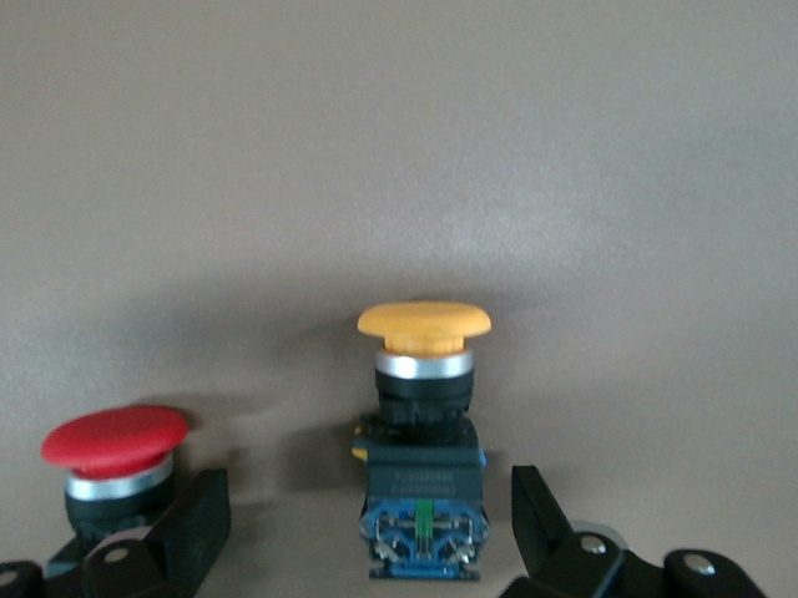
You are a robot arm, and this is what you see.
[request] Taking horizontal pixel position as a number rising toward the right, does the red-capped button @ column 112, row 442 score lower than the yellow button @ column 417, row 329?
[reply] Yes
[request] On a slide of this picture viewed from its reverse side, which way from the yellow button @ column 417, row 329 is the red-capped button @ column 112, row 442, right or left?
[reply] Right
